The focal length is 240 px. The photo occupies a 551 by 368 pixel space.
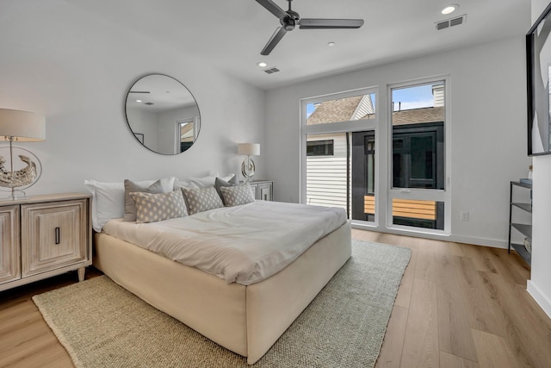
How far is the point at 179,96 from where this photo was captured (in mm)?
3498

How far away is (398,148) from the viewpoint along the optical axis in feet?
13.1

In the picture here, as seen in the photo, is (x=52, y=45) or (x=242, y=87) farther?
(x=242, y=87)

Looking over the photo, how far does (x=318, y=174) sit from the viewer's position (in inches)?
193

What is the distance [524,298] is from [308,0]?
3316 millimetres

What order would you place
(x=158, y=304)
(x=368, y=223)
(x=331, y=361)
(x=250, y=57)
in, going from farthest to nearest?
(x=368, y=223) → (x=250, y=57) → (x=158, y=304) → (x=331, y=361)

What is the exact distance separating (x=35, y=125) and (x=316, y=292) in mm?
2702

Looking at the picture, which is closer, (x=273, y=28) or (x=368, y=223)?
(x=273, y=28)

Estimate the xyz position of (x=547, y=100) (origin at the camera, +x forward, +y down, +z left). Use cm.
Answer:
(188, -65, -211)

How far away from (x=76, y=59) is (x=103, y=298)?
7.87 ft

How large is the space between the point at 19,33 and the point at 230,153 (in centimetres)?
280

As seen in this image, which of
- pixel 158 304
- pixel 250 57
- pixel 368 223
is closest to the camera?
pixel 158 304

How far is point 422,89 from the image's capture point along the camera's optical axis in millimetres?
3814

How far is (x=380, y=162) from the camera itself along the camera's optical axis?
4.07 meters

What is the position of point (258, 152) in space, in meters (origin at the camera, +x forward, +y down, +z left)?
(4.45, -0.59, 0.31)

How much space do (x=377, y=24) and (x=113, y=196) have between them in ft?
11.6

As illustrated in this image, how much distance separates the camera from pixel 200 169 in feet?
12.7

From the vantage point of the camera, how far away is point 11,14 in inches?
84.5

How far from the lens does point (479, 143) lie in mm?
3357

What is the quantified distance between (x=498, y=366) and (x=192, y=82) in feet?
14.0

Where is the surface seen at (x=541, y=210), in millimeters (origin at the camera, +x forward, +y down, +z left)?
(1996, 221, -2195)

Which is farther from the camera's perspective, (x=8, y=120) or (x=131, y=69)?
(x=131, y=69)

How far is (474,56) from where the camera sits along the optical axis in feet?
11.0
